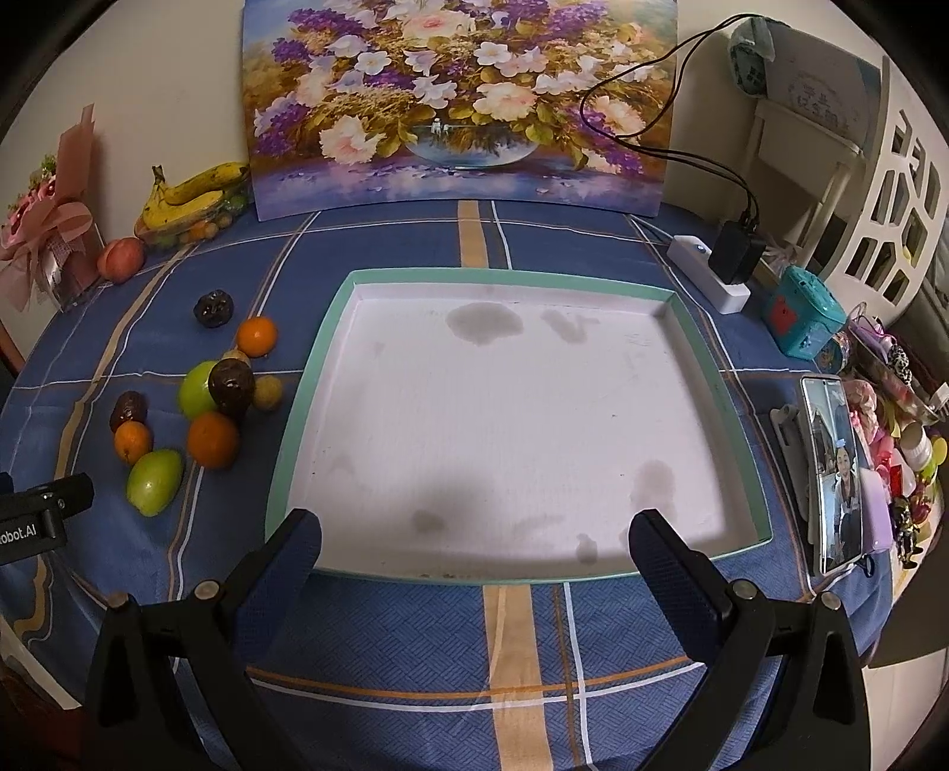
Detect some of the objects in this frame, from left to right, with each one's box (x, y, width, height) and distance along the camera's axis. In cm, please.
1. green apple: [178, 361, 40, 59]; 20.1 cm
2. orange fruit: [187, 412, 53, 58]; 18.8 cm
3. dark purple fruit: [193, 289, 41, 40]; 26.6 cm
4. dark purple fruit: [208, 358, 47, 62]; 19.2 cm
5. orange fruit: [236, 317, 42, 41]; 24.4 cm
6. white tray: [266, 269, 505, 314]; 22.9 cm
7. white power strip: [667, 235, 83, 79]; 34.6 cm
8. black power adapter: [708, 221, 58, 64]; 27.7 cm

